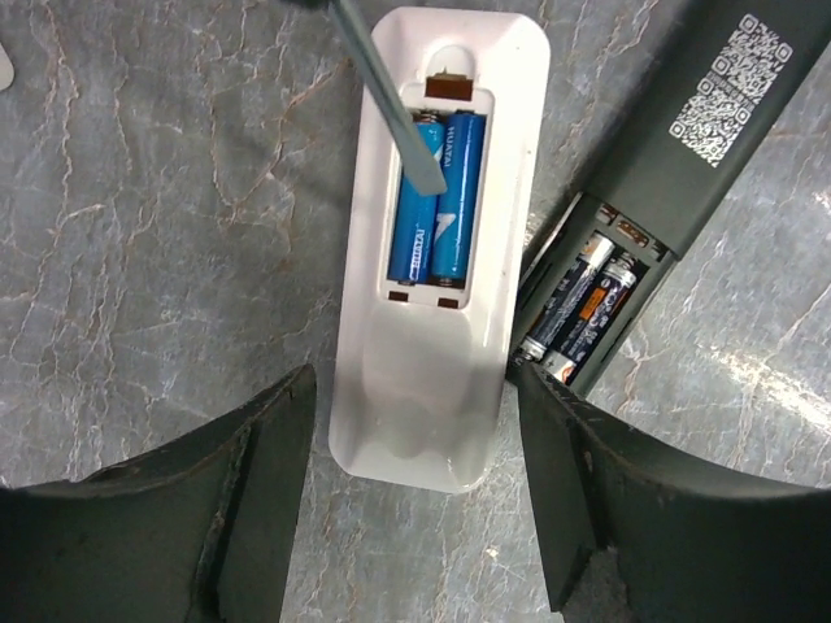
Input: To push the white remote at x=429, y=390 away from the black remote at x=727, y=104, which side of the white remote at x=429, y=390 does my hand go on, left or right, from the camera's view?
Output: Right
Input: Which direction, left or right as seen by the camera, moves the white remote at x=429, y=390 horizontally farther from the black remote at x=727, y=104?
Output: Left
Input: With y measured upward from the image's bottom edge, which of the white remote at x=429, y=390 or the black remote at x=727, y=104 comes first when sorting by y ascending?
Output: The white remote
